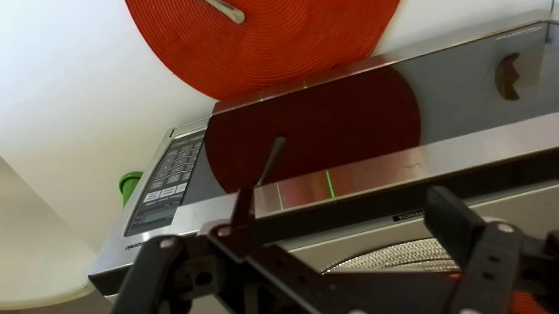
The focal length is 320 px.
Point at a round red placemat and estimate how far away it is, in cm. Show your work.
Pixel: (298, 37)
Endpoints: (152, 49), (371, 49)
Apparent size = 371 − 152 = 219 px
Real size ≈ 32.2 cm
Distance = focal length × real size / apparent size = 320 × 32.2 / 219 = 47.1 cm
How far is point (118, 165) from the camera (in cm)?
58.2
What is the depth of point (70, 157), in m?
0.569
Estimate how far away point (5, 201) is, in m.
0.867
